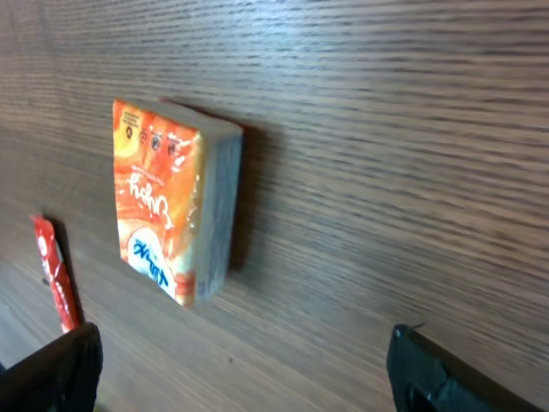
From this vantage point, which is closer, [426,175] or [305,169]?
[426,175]

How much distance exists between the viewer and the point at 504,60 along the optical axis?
0.09m

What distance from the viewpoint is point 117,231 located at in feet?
0.71

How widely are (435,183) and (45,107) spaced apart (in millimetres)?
224

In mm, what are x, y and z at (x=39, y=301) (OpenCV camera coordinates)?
(-228, 93, 341)

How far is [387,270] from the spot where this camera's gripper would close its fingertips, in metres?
0.06

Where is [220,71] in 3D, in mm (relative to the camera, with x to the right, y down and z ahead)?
(-20, -50, 136)

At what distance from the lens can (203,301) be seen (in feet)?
0.62

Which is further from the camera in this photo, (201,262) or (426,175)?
(201,262)

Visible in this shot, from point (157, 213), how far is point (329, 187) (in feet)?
0.21

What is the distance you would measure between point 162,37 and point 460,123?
114 mm

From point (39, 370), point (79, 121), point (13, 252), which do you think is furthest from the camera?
point (13, 252)

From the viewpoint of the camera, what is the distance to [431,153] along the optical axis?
0.11 m

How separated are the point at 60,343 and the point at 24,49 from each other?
21.1 cm

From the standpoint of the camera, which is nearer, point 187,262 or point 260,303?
point 187,262

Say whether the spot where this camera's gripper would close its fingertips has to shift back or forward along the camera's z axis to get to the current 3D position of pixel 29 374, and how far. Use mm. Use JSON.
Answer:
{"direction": "back", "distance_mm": 32}

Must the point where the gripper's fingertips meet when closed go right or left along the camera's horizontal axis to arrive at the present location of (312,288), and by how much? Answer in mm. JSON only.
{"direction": "right", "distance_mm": 23}

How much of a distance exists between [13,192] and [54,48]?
15.9cm

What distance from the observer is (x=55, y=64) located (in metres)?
0.20

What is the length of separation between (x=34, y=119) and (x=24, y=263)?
170 millimetres

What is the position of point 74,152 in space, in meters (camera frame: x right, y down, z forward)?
(-0.121, -0.032, 0.215)

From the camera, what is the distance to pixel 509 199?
0.10 meters

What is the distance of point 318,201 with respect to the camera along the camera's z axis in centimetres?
13.1

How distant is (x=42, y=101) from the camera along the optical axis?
0.22m

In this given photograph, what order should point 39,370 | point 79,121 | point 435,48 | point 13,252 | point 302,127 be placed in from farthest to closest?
point 13,252
point 79,121
point 302,127
point 435,48
point 39,370

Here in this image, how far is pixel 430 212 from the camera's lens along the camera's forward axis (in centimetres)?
11.2

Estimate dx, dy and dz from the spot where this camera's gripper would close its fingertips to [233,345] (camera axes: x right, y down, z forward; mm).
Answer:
(-13, 35, 92)
